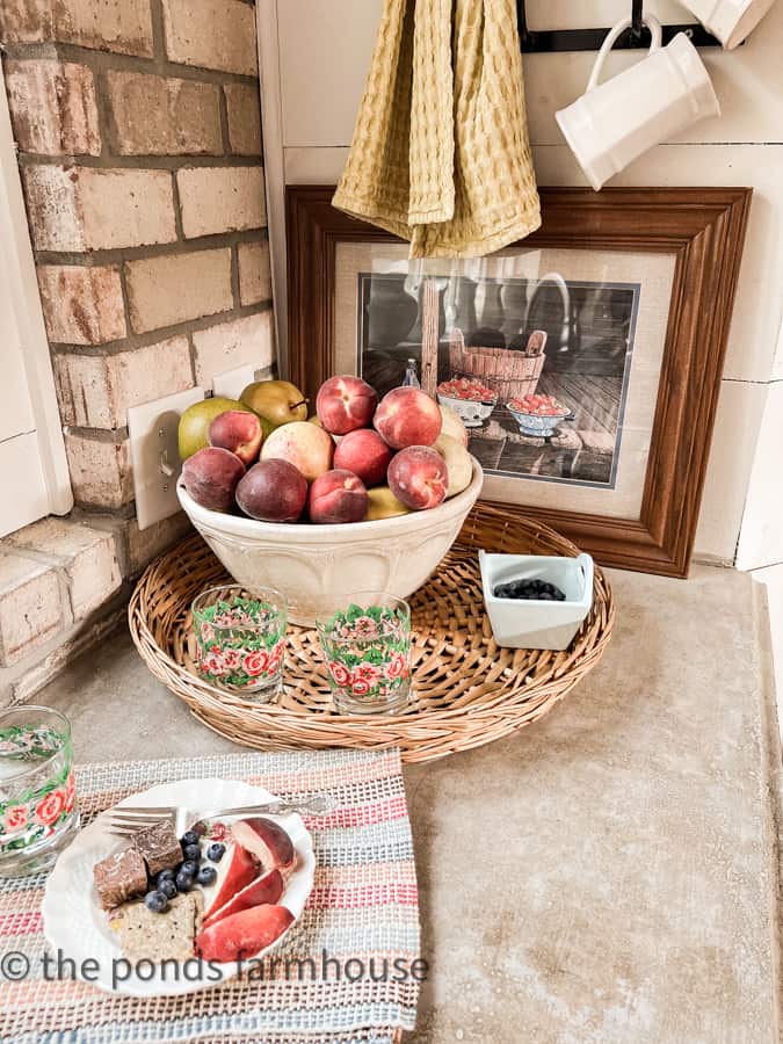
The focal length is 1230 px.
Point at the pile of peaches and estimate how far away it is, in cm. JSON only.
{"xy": [335, 459], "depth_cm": 114.7}
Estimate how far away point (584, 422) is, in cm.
131.9
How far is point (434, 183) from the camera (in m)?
1.204
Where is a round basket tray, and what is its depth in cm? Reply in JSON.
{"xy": [442, 654], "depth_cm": 115.7}
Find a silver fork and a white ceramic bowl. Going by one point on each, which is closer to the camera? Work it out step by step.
Silver fork: at (190, 816), depth ≈ 93.3 cm
White ceramic bowl: at (334, 551), depth ≈ 108.0 cm
Comparison: 93.3 < 108.0
Answer: silver fork
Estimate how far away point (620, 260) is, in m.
1.253
